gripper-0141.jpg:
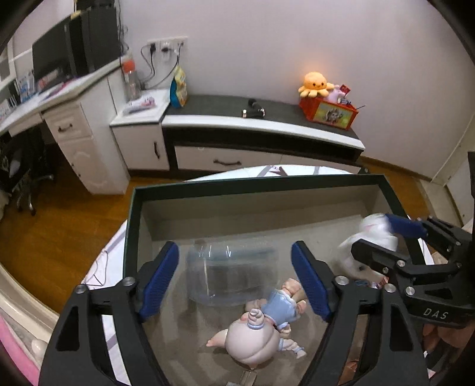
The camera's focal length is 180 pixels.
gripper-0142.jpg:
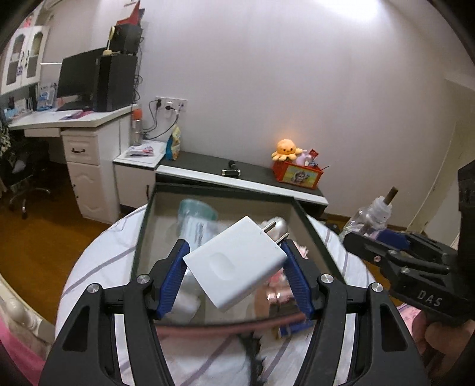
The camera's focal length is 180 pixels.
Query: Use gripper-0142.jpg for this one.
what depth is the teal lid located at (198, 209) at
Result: Roughly 0.274m.
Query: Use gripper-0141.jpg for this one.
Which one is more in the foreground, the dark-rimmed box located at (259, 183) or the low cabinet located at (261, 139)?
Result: The dark-rimmed box.
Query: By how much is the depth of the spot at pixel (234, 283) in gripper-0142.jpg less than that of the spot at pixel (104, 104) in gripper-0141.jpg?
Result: 0.562m.
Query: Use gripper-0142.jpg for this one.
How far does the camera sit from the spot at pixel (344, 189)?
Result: Roughly 1.564m.
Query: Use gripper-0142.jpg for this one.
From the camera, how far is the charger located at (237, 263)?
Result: Roughly 0.101m.
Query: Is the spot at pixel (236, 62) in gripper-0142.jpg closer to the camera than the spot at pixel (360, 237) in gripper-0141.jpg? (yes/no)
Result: No.
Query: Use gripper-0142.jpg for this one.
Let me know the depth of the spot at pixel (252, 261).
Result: Roughly 0.102m.
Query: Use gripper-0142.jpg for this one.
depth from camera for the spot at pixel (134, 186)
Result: Roughly 1.059m.
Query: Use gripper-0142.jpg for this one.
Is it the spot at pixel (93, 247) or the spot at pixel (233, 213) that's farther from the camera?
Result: The spot at pixel (233, 213).
